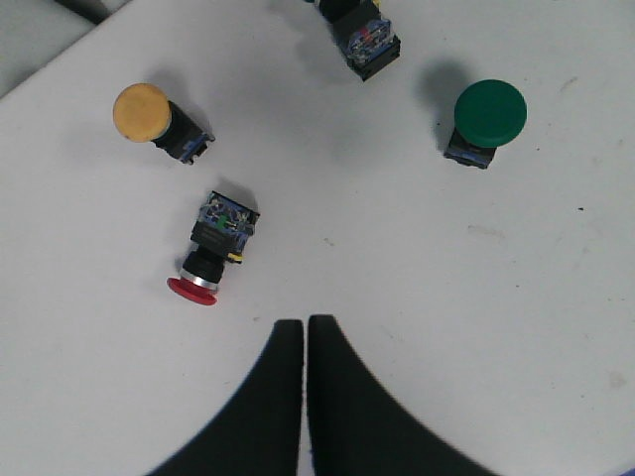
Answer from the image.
Imagine showing someone this image flipped left-to-right; which object would they see farther left, the green button seen at (490, 109) or the yellow button seen at (142, 114)?
Answer: the green button
If a cloth were dragged sideways across the view toward the right, which would be the final one it met, the yellow button seen at (142, 114) or the green button seen at (490, 109)?
Answer: the green button
